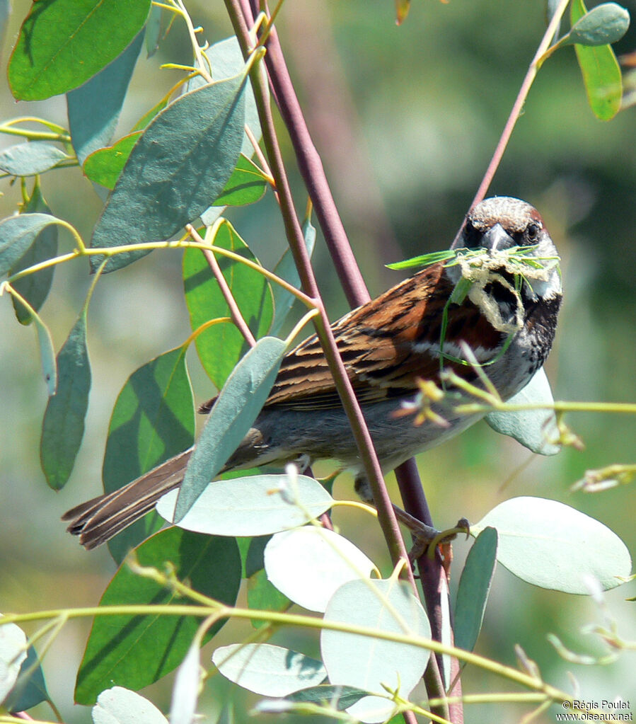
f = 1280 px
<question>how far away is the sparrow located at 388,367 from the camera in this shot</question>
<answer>About 36.7 cm.</answer>
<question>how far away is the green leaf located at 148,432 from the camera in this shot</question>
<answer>About 29.1 cm.</answer>
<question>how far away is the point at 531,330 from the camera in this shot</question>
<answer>About 36.1 cm.</answer>
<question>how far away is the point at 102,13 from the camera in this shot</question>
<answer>About 24.5 cm.</answer>
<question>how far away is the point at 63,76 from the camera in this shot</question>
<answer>About 24.7 cm.</answer>
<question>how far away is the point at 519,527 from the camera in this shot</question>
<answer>About 26.5 cm.</answer>
